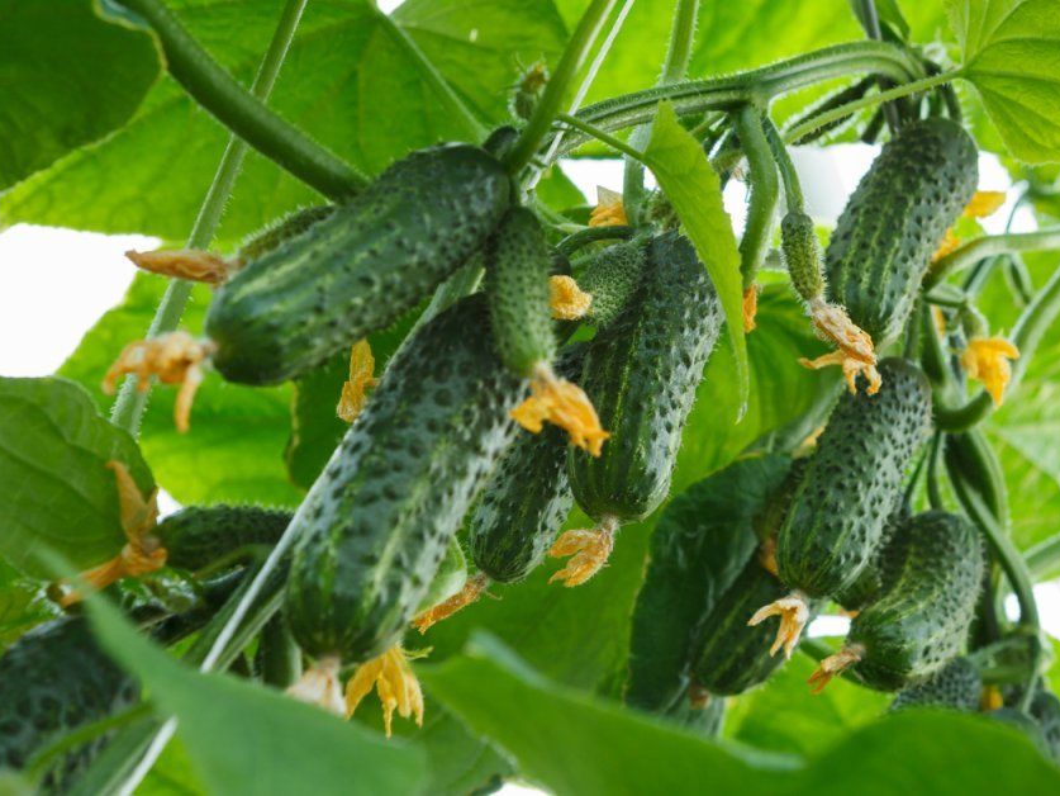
Q: Guess how far the small cucumber seen at [357, 266] is from the lens. In cm, please.
A: 52.8 centimeters
Q: How far from the camera would you say the fuzzy young cucumber seen at [398, 493] is? In cm, please.
A: 52.3 centimeters
Q: What's the range from the camera to the green leaf seen at [702, 227]? In cm, please.
A: 58.2 centimeters
Q: For point [904, 601] and point [419, 410], how much farther from the camera is the first? In cm, please.
A: 17.2 centimeters
Q: Tell me the distance between the fuzzy young cucumber seen at [398, 493] and the small cucumber seen at [357, 266]. In cm, please.
A: 5.3 centimeters
